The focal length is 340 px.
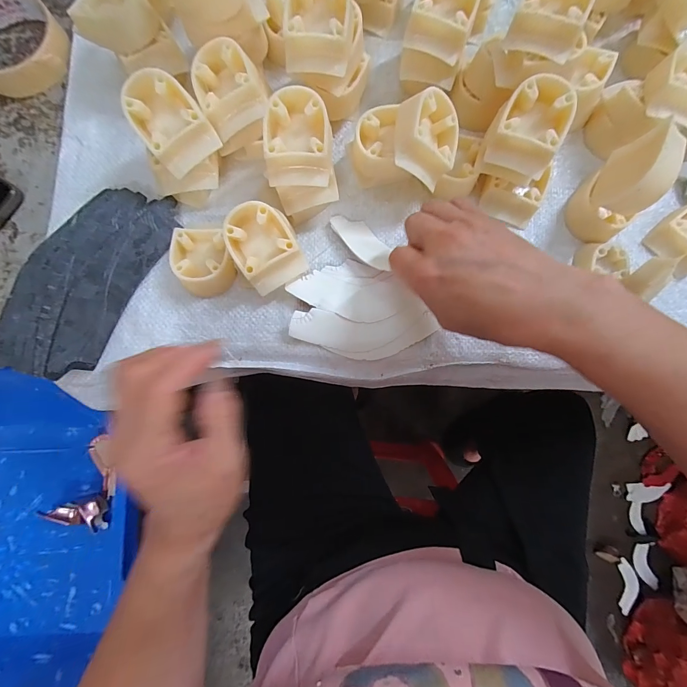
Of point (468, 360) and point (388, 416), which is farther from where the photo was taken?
point (388, 416)

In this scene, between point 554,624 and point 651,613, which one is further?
point 651,613

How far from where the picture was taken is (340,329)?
0.888 feet

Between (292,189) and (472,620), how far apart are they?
0.343 m

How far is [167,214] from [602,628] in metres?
1.377

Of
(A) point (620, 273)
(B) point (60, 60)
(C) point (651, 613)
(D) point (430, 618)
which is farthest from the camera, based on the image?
(C) point (651, 613)

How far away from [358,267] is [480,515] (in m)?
0.344

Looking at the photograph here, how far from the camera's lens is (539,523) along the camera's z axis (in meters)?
0.416

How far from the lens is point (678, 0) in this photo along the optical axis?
0.881ft

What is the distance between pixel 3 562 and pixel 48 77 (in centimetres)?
62.4

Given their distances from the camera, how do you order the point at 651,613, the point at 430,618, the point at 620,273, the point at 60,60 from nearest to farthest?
1. the point at 430,618
2. the point at 620,273
3. the point at 60,60
4. the point at 651,613

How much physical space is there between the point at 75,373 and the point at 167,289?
0.093 m

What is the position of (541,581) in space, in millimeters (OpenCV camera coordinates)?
(215, 258, 372)

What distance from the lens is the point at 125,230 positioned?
0.903ft

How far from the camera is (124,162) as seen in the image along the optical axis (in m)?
0.300

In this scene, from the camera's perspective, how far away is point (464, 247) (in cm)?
19.8

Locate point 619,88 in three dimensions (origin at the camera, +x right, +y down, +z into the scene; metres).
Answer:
(0.219, -0.203, 0.273)

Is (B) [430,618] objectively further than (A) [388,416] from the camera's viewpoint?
No

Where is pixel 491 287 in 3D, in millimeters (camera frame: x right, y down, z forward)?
(82, -31, 191)

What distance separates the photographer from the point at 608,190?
25.9 centimetres

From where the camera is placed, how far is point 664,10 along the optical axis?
277 millimetres

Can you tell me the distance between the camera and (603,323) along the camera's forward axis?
0.169 metres

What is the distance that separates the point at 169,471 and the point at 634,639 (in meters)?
1.325
